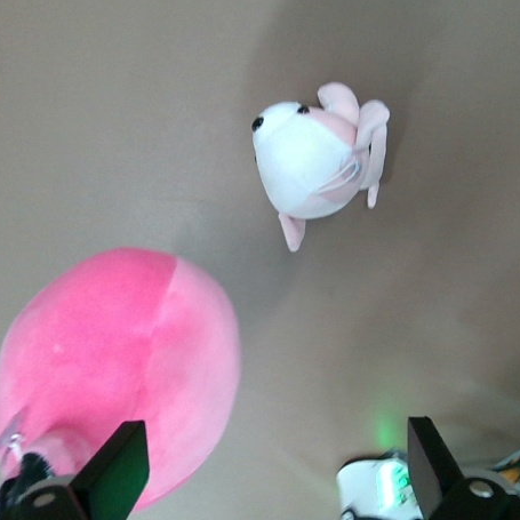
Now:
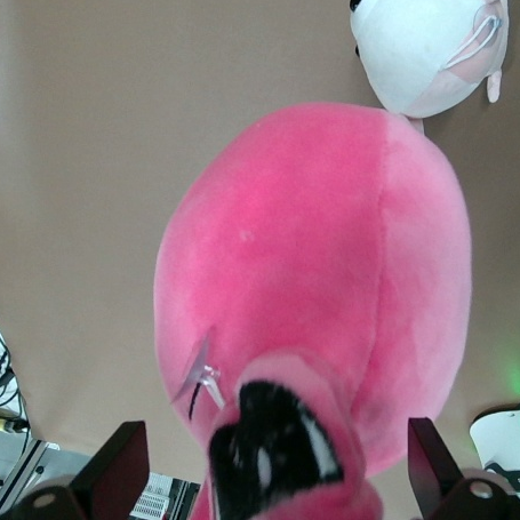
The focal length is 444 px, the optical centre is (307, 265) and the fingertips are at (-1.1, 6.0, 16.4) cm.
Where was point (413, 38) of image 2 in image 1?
[293, 166]
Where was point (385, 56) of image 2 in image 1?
[272, 173]
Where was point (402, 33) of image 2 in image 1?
[286, 161]
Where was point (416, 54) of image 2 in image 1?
[295, 178]
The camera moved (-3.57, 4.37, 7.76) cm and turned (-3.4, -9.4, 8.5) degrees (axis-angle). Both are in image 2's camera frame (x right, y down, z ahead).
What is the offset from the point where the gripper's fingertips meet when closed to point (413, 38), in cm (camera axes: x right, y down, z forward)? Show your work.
In image 1: (293, 166)
Lens distortion: small
With the camera's turn undone = (293, 166) rotated by (3.4, 9.4, -8.5) degrees = (349, 135)
Parallax in y = 135 − 38 = 97 px
Pixels from centre = 135 − 265 = -130 px
Depth = (focal length × move down − pixels from centre × move ahead) ÷ parallax = (444 × 4.37 − (-130) × 7.76) ÷ 97 = (1940.28 − (-1008.8)) ÷ 97 = 2949.08 ÷ 97 = 30.4 cm
Right of the camera ≈ 7.3 cm
Down from the camera ≈ -15.8 cm
From the fingertips = (right, down, depth) − fingertips = (7.3, -15.8, 30.4) − (-1.1, 6.0, 16.4) = (8.4, -21.8, 14.0) cm
Is that point where the fingertips would close? no
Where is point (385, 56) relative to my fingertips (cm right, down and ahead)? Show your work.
In image 1: (272, 173)
Lens distortion: small
With the camera's turn undone = (272, 173) rotated by (3.4, 9.4, -8.5) degrees = (329, 146)
Parallax in y = 146 − 56 = 90 px
Pixels from centre = 146 − 265 = -119 px
Depth = (focal length × move down − pixels from centre × move ahead) ÷ parallax = (444 × 4.37 − (-119) × 7.76) ÷ 90 = (1940.28 − (-923.44)) ÷ 90 = 2863.72 ÷ 90 = 31.8 cm
Right of the camera = (x − centre x) × depth ÷ focal length = (385 − 307) × 31.8 ÷ 444 = 5.6 cm
Down from the camera = (y − centre y) × depth ÷ focal length = (56 − 265) × 31.8 ÷ 444 = -15.0 cm
From the fingertips = (right, down, depth) − fingertips = (5.6, -15.0, 31.8) − (-1.1, 6.0, 16.4) = (6.7, -21.0, 15.4) cm
Is that point where the fingertips would close? no
